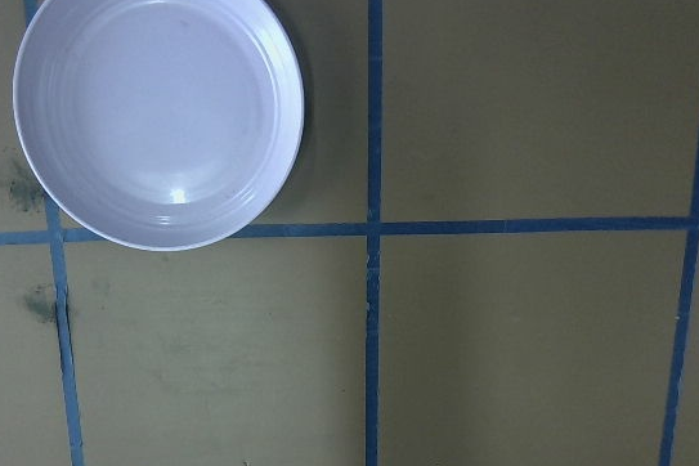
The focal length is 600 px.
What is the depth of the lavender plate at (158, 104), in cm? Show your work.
Real span ≈ 19.7 cm
Edge pixels: (13, 106), (304, 106)
Span in pixels = 304 - 13 = 291 px
Depth = focal length * real span / span in pixels = 600 * 19.7 / 291 = 40.6 cm
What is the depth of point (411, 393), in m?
0.471
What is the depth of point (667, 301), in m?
0.454
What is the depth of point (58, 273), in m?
0.453
